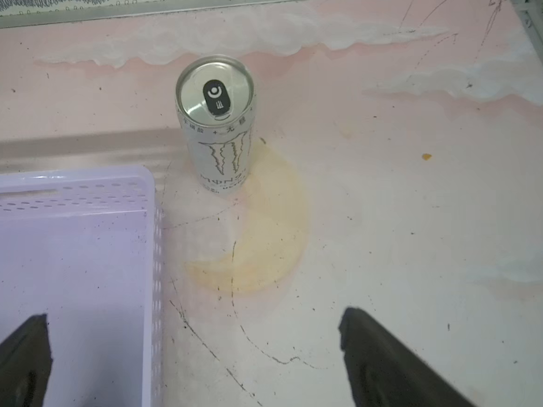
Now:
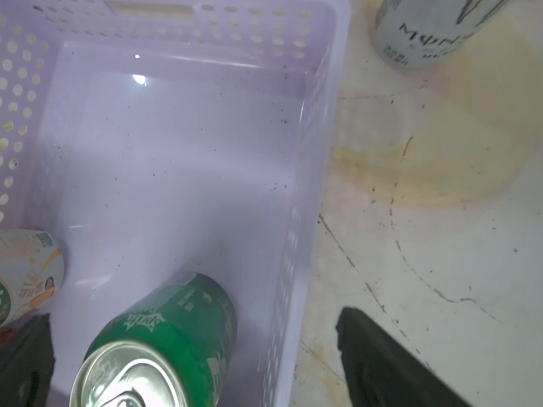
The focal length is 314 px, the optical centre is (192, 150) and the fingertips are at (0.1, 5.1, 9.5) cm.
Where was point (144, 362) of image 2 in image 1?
out of view
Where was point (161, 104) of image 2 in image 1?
[47, 258]
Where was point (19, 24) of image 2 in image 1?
out of view
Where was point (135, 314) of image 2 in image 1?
out of view
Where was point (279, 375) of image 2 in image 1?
out of view
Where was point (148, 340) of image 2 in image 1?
out of view
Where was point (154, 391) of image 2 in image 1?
out of view
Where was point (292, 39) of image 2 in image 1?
[135, 195]
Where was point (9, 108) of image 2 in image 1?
out of view
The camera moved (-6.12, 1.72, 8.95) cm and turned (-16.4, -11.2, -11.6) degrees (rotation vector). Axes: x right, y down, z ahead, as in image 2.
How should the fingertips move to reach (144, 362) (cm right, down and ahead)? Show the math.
In image 1: out of view, so can't triangulate
Depth by eye ≈ 13.3 cm
Right of the camera ≈ -2.1 cm
Down from the camera ≈ 8.4 cm
Offset = (right, down, depth) - fingertips = (-2.1, 8.4, 13.3) - (0.1, 5.1, 9.5) = (-2.2, 3.3, 3.8) cm
Between the fingers? no
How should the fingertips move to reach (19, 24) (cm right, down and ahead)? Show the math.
In image 1: out of view, so can't triangulate
Depth by eye ≈ 26.0 cm
Right of the camera ≈ -14.4 cm
Down from the camera ≈ -9.8 cm
Offset = (right, down, depth) - fingertips = (-14.4, -9.8, 26.0) - (0.1, 5.1, 9.5) = (-14.5, -14.9, 16.5) cm
Between the fingers? no
